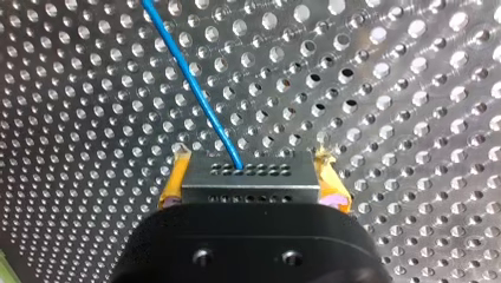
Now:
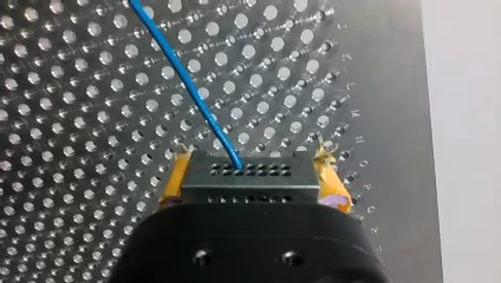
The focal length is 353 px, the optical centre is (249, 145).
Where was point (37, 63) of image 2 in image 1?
out of view
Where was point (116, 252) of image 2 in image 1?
[455, 182]
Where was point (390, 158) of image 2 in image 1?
out of view
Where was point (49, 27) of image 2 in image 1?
out of view
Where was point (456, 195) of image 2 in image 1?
out of view
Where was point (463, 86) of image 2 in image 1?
out of view
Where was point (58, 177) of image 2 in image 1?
[414, 64]
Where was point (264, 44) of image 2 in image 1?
out of view
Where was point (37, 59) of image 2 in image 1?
out of view
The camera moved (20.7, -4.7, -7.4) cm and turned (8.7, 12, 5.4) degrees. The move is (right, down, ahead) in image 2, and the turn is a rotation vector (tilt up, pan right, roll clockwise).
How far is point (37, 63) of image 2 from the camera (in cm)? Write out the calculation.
Same point in image 1: out of view, so can't triangulate
Estimated depth ≈ 26.1 cm
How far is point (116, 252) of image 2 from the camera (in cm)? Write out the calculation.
Same point in image 1: (455, 182)
Lens distortion: small
With the camera's turn undone = (455, 182) rotated by (-8.7, -12, -5.4) degrees = (374, 216)
Parallax in x = 374 - 116 = 258 px
Pixels from centre = 374 - 249 = 125 px
Depth = (focal length * move right - pixels from centre * move ahead) / parallax = (353 * 20.7 - 125 * (-7.4)) / 258 = (7307.1 - (-925)) / 258 = 8232.1 / 258 = 31.9 cm
